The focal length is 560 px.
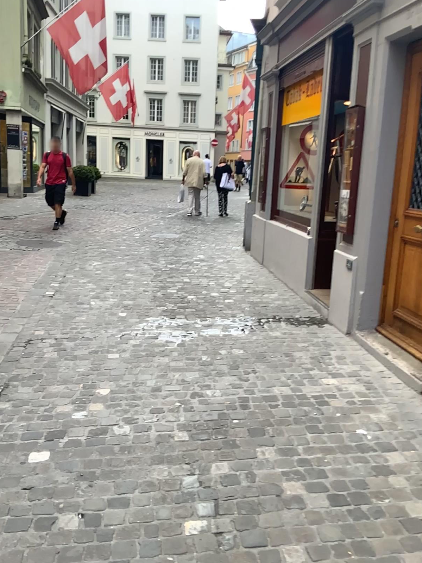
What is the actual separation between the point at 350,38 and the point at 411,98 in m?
1.00

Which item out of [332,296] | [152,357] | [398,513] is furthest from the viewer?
[332,296]

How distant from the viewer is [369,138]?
169 inches

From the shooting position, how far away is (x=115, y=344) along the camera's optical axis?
169 inches

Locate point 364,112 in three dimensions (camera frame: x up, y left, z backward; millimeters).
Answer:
(1343, -1213, -4420)

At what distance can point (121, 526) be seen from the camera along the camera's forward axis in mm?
2217

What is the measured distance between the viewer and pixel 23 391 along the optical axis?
136 inches

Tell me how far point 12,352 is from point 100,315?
3.31ft

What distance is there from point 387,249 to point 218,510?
9.05 feet

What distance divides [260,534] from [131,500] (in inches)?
22.7

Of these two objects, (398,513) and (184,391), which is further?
(184,391)

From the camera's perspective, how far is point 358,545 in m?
2.11

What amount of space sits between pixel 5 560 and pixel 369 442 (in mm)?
1778

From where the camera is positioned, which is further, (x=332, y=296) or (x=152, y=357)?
(x=332, y=296)

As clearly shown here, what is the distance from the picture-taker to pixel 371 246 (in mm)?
4415

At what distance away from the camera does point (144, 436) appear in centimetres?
292

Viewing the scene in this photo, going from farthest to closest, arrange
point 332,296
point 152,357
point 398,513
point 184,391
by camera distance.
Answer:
1. point 332,296
2. point 152,357
3. point 184,391
4. point 398,513

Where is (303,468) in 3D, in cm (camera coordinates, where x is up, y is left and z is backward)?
(-88, -43, -263)

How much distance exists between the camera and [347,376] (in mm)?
3741

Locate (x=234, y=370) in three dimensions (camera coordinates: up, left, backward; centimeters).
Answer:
(-61, -16, -384)

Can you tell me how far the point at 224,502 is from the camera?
7.78ft

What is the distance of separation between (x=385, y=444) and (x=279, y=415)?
60 centimetres

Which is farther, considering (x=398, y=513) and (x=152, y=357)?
(x=152, y=357)
